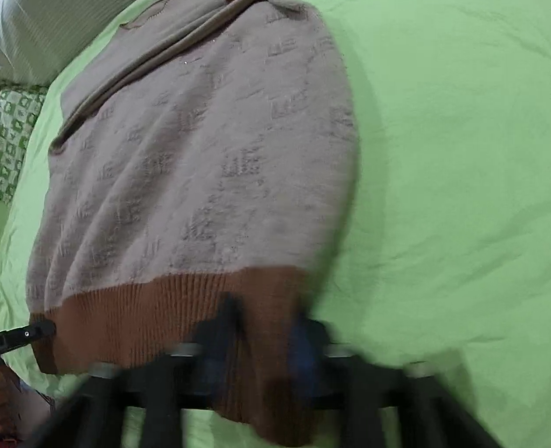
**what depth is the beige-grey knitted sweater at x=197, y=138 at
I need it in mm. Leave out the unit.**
186

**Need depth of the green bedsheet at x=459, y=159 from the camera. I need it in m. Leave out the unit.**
0.119

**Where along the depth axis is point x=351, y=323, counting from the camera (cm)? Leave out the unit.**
12.0

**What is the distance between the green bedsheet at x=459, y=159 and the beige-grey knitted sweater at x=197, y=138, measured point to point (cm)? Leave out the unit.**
17.3

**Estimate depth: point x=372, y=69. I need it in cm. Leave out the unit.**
15.5

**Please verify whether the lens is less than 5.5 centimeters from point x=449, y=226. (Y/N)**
N

